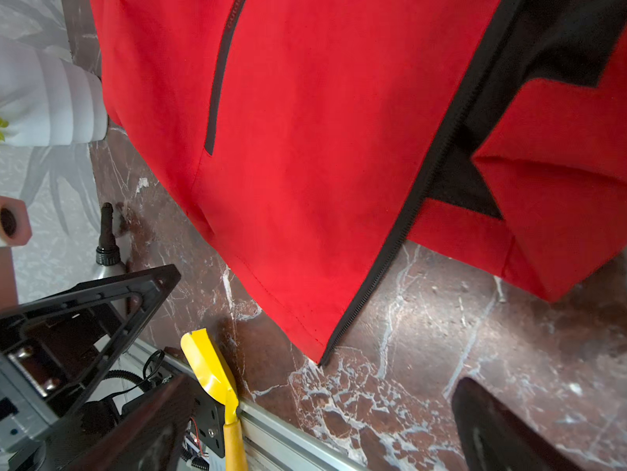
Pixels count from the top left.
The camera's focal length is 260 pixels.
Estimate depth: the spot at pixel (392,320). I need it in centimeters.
16 centimeters
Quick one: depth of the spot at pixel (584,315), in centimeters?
11 centimeters
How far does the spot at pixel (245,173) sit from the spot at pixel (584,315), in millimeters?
205 millimeters
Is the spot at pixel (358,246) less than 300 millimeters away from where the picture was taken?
yep
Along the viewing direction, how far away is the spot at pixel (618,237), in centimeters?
8 centimeters
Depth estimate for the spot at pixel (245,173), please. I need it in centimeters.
20 centimeters
